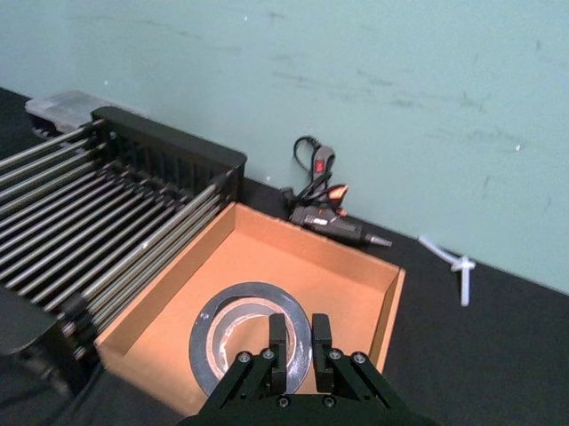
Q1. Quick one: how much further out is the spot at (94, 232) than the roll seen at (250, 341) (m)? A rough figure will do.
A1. Around 0.09 m.

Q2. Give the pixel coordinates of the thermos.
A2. No thermos in this image.

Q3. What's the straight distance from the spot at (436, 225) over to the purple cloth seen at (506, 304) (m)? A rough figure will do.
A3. Not visible.

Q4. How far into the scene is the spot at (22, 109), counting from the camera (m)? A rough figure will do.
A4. Around 0.61 m.

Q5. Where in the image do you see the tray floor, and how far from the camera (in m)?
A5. (268, 266), 0.39 m

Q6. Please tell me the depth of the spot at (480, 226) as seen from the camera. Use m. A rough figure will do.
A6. Around 0.41 m.

